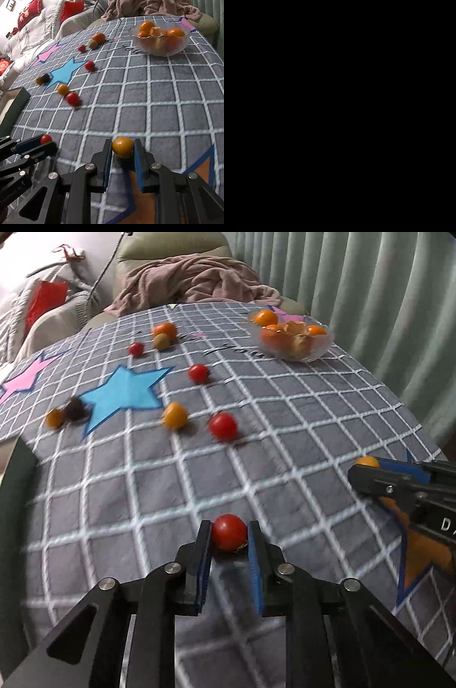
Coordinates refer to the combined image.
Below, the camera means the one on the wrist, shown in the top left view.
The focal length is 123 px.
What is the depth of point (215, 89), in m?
0.14
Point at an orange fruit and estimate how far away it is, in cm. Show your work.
Location: (122, 147)
Edges: (122, 159), (123, 136)
Span in the image = sqrt((123 - 122)^2 + (159 - 136)^2) = 23 px
Actual span: about 2.2 cm
Depth = focal length * actual span / span in the image = 123 * 2.2 / 23 = 11.8 cm
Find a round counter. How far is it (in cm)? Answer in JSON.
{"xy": [175, 99], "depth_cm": 15.1}
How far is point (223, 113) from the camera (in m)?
0.12
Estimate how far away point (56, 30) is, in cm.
90.6
